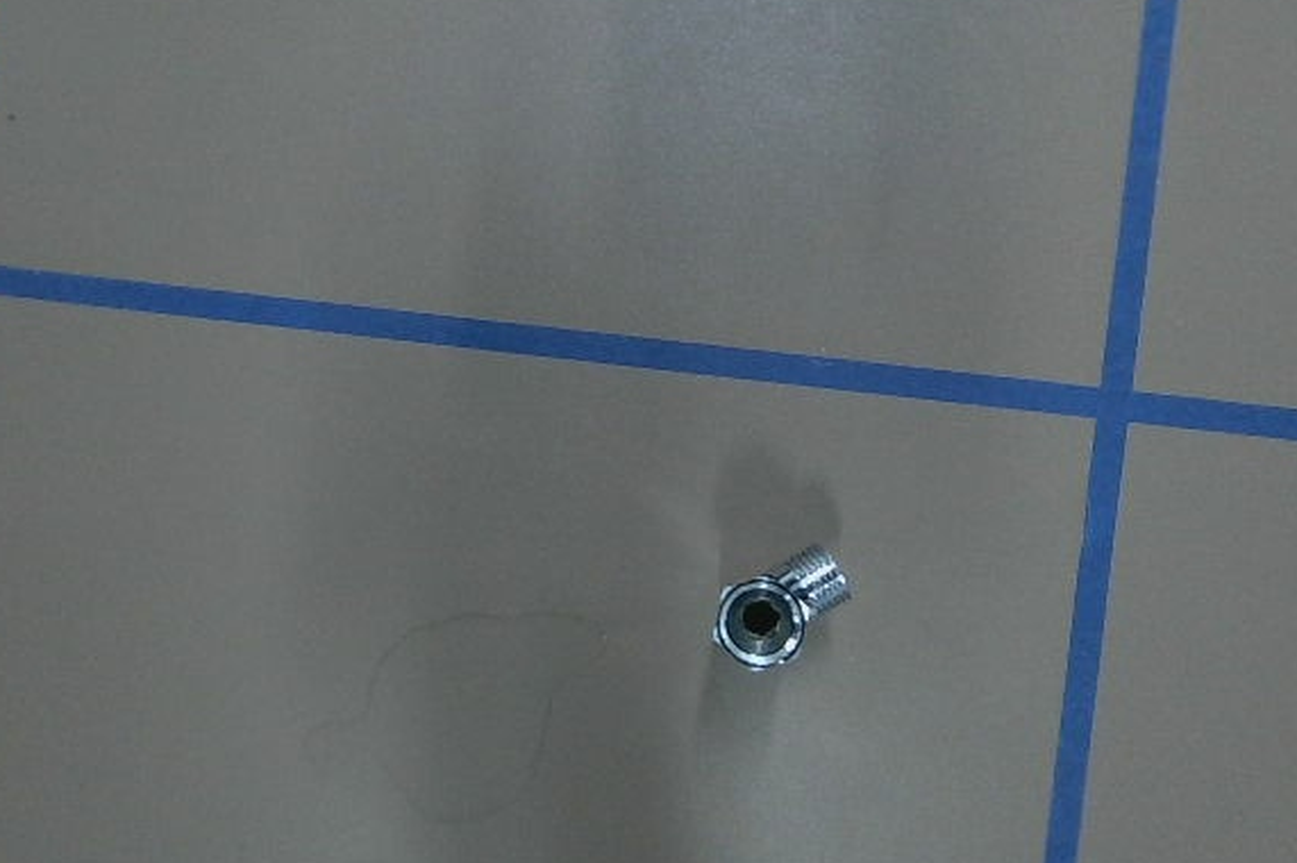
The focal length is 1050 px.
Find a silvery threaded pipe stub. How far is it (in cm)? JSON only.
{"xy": [764, 614], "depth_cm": 29.9}
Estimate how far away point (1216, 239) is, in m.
0.332
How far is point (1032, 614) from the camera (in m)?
0.334
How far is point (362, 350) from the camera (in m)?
0.353
